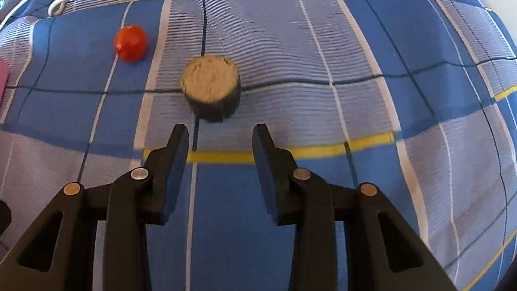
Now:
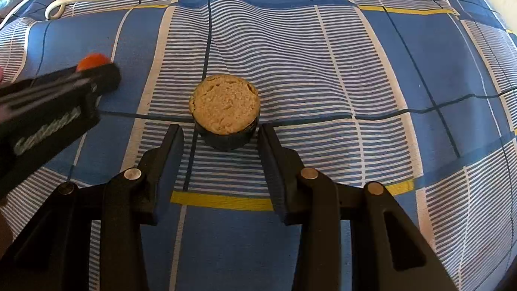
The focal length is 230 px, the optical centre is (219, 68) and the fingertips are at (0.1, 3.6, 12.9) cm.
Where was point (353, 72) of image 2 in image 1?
[331, 45]
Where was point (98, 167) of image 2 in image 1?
[113, 140]
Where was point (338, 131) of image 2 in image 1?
[318, 93]
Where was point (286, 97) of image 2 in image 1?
[272, 67]
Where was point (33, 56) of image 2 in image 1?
[39, 51]
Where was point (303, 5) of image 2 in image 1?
out of view
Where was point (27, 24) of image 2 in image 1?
[30, 22]
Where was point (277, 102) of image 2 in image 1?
[265, 71]
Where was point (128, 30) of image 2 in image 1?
[131, 20]
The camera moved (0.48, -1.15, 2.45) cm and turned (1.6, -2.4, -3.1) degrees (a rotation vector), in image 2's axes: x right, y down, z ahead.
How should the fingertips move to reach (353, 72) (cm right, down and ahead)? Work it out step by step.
In image 1: (331, 45)
Lens distortion: too large to triangulate
Estimated depth ≈ 13.6 cm
Right of the camera ≈ 9.0 cm
Down from the camera ≈ 0.3 cm
From the fingertips = (right, down, depth) − fingertips = (9.0, 0.3, 13.6) − (0.1, 3.6, 12.9) = (8.9, -3.3, 0.7) cm
Between the fingers? no
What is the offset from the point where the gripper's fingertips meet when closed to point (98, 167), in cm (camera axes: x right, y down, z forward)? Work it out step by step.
In image 1: (113, 140)
Lens distortion: too large to triangulate
Estimated depth ≈ 11.6 cm
Right of the camera ≈ -7.3 cm
Down from the camera ≈ 6.0 cm
From the fingertips = (right, down, depth) − fingertips = (-7.3, 6.0, 11.6) − (0.1, 3.6, 12.9) = (-7.4, 2.4, -1.3) cm
Between the fingers? no
